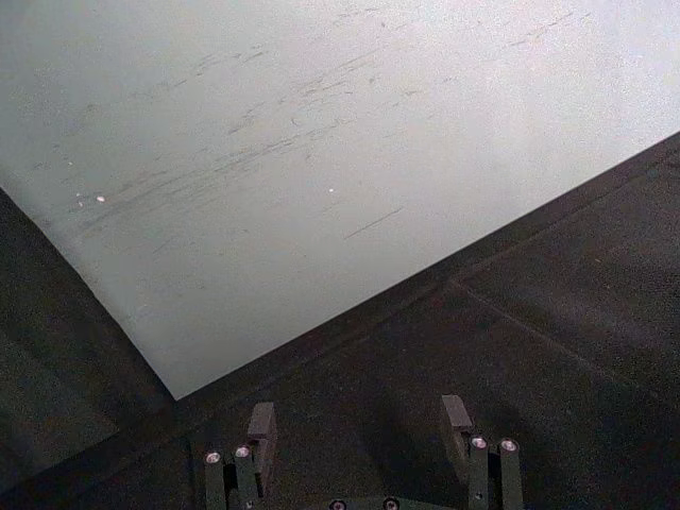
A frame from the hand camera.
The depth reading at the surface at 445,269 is 44.3 cm.
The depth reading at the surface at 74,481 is 37.5 cm.
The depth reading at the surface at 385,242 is 79.1 cm.
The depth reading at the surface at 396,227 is 79.0 cm.
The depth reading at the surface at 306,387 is 36.8 cm.
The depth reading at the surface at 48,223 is 60.0 cm.
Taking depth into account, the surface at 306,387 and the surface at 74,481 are 22.8 cm apart.
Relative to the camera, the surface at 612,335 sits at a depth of 31.7 cm.
